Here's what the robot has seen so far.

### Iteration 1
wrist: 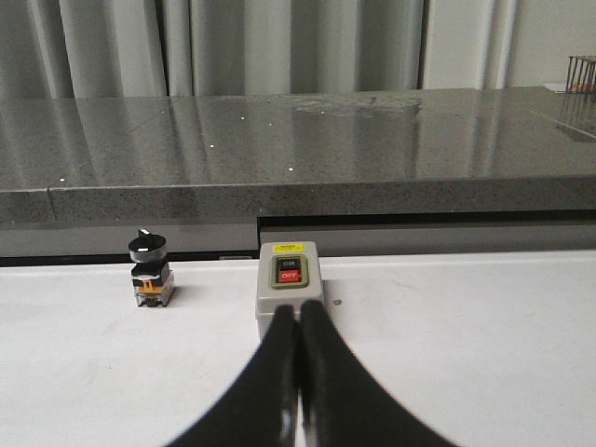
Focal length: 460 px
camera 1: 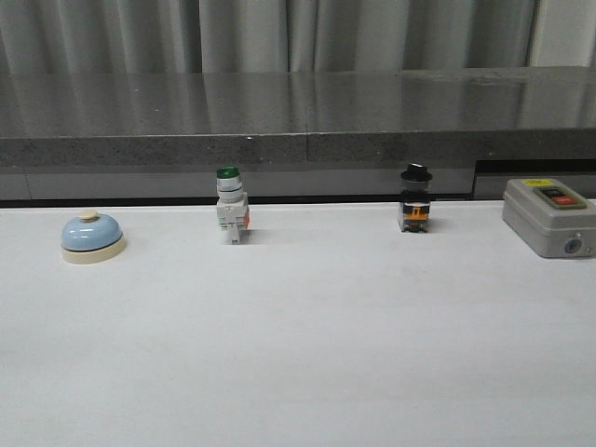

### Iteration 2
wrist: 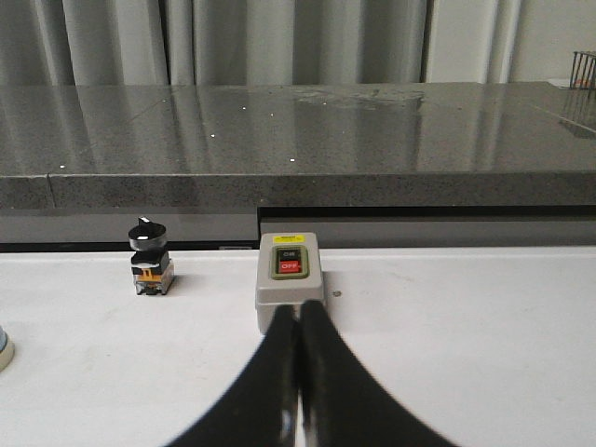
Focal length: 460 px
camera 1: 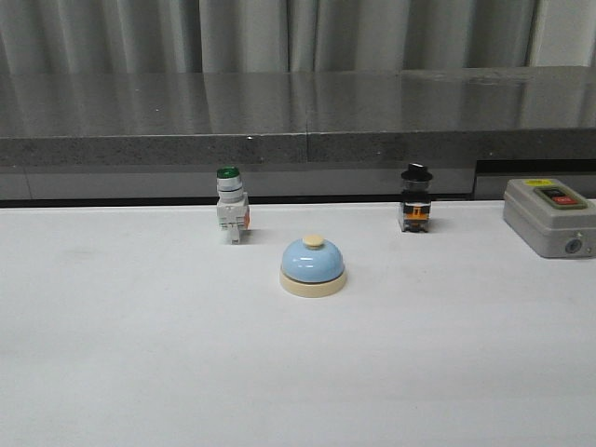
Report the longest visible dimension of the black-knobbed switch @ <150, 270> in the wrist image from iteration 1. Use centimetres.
7.4 cm
